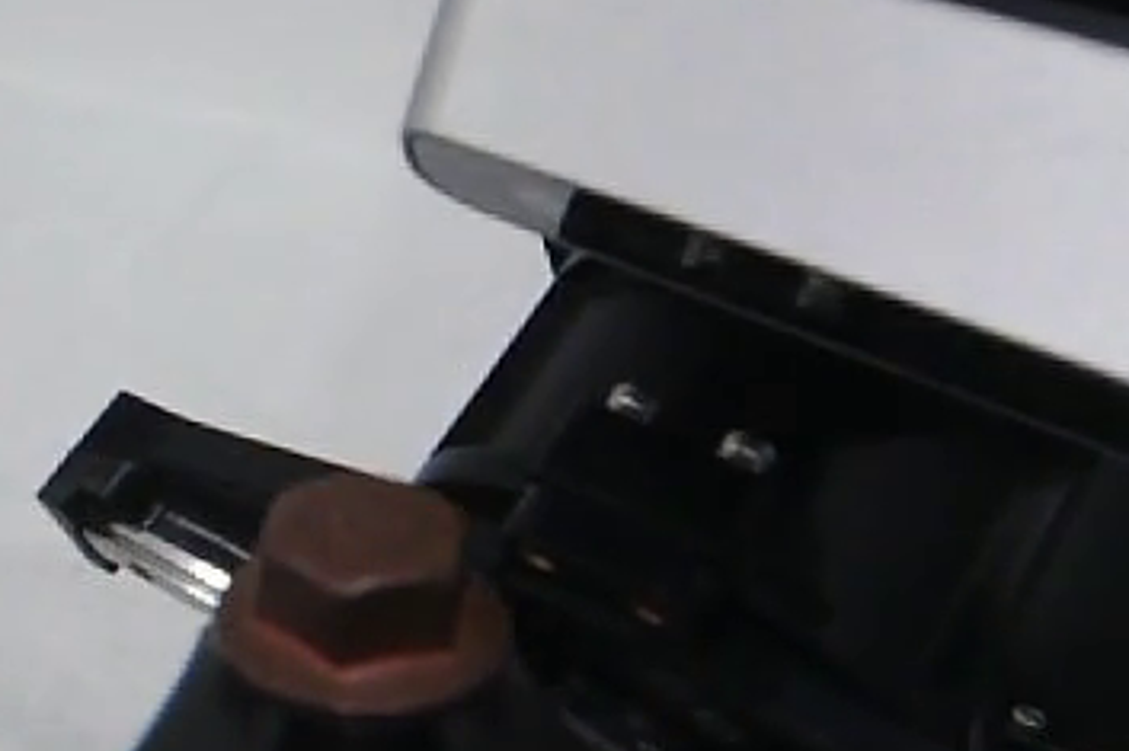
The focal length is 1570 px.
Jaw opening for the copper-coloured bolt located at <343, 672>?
2.0cm

